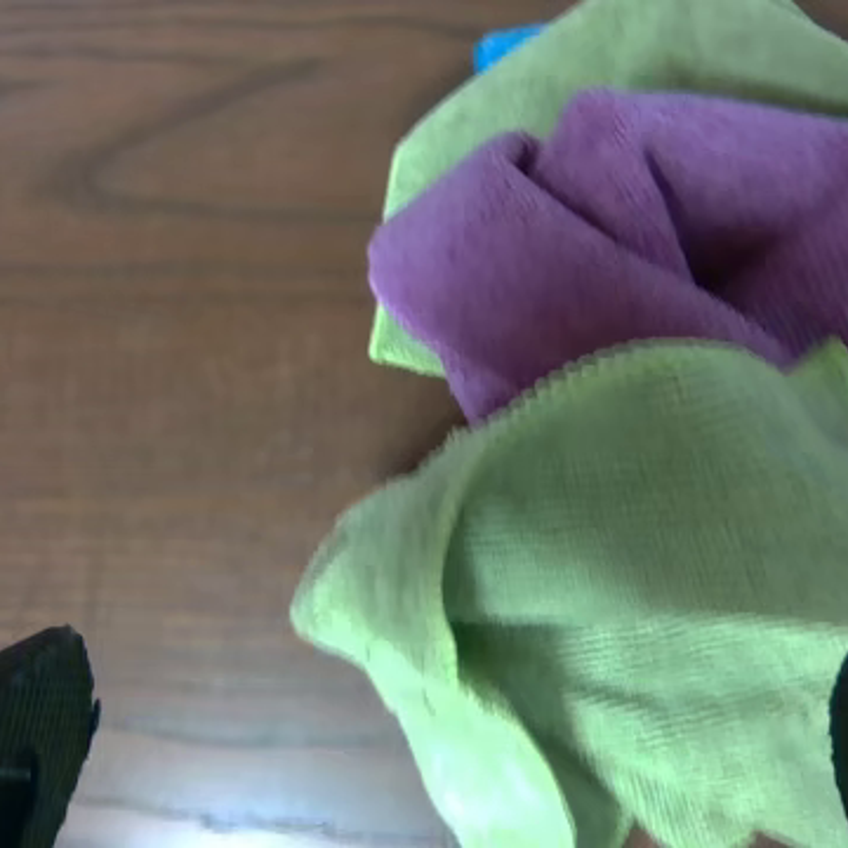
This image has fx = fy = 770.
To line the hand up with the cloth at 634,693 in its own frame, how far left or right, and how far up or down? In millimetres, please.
right: 44 mm and down: 69 mm

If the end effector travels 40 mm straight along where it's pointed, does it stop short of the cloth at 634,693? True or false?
true

